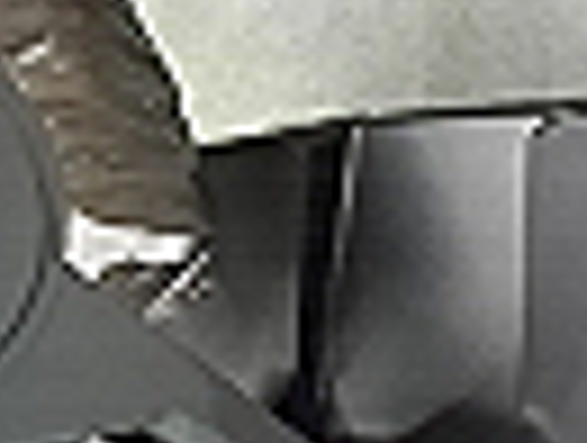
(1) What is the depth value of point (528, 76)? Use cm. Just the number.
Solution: 77.1
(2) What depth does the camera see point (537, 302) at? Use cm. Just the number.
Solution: 48.3
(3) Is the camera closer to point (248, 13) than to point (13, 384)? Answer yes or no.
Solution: no
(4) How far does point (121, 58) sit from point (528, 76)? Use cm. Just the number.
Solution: 41.8
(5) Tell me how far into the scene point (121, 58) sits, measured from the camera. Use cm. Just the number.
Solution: 51.9
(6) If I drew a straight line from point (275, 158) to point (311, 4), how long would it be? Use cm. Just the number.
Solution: 36.9
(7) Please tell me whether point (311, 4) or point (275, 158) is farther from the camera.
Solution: point (311, 4)
